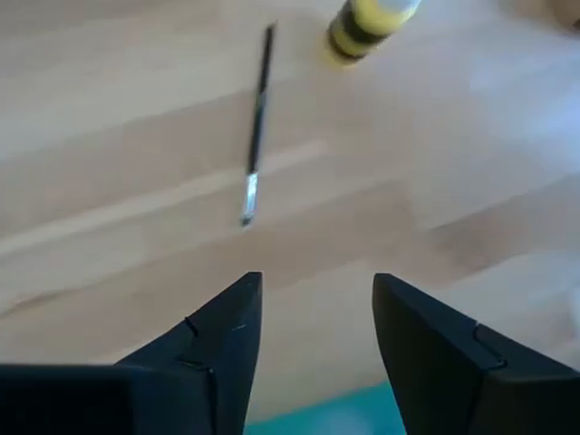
estimated 3D distance, the point at 243,76 to the point at 167,117 = 0.06 m
estimated 3D distance, the point at 347,214 to the point at 174,308 = 0.14 m
estimated 3D distance, the point at 453,369 to the point at 262,42 = 0.26 m
